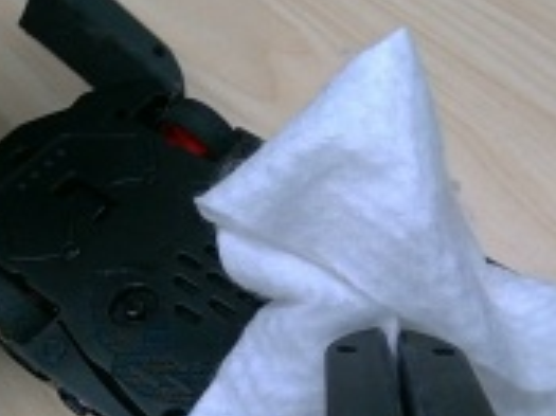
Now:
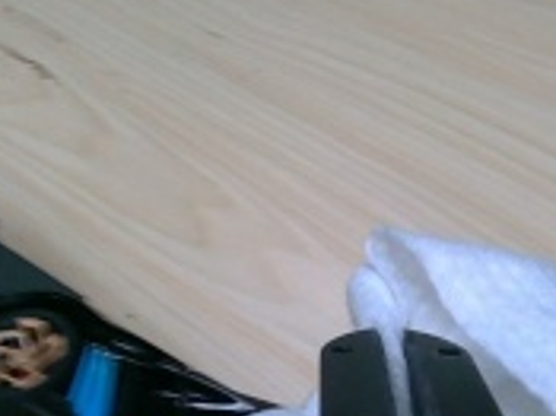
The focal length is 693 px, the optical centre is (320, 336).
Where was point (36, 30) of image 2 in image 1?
out of view
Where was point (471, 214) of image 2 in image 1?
out of view
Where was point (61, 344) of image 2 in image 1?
moved
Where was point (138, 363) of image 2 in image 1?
moved
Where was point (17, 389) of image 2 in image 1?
moved
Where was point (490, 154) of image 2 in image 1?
out of view
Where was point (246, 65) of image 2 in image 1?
out of view
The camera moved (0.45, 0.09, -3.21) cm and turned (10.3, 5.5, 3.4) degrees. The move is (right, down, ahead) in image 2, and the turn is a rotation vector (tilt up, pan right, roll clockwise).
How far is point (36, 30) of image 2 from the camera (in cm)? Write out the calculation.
Match in image 1: out of view, so can't triangulate
Estimated depth ~ 36.2 cm
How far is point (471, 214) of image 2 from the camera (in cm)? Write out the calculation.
Match in image 1: out of view, so can't triangulate
Estimated depth ~ 25.5 cm
